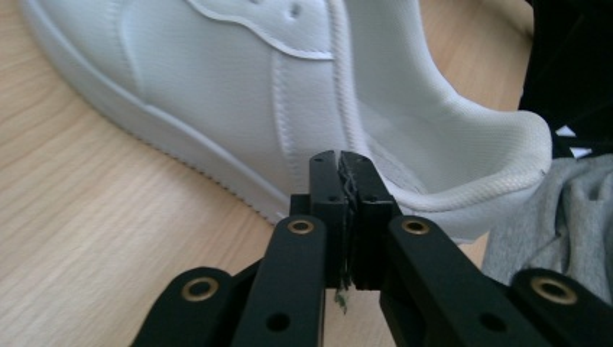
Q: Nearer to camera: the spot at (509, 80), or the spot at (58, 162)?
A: The spot at (58, 162).
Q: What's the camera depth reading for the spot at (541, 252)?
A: About 0.217 m from the camera.
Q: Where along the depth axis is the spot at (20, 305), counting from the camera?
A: Roughly 0.118 m from the viewpoint.
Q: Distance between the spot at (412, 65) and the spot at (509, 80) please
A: 0.241 m or so.
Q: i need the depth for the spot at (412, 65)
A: The spot at (412, 65) sits about 0.144 m away.
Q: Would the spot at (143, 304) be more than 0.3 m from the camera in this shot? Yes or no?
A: No
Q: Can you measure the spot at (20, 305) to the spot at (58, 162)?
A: 0.061 m
